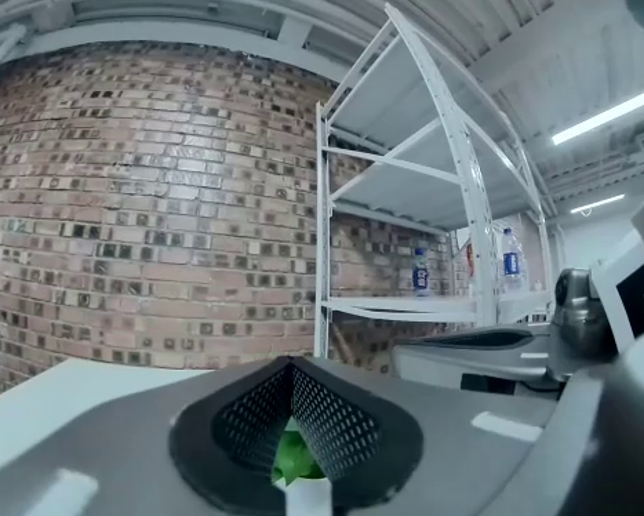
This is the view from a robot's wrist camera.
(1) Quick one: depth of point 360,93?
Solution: around 76.5 cm
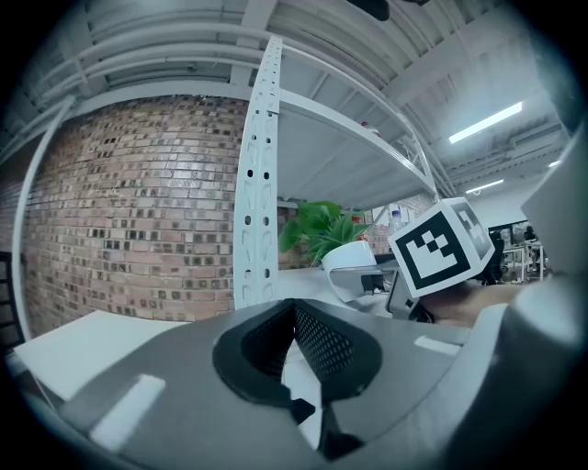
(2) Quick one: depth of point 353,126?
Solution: around 27.9 cm
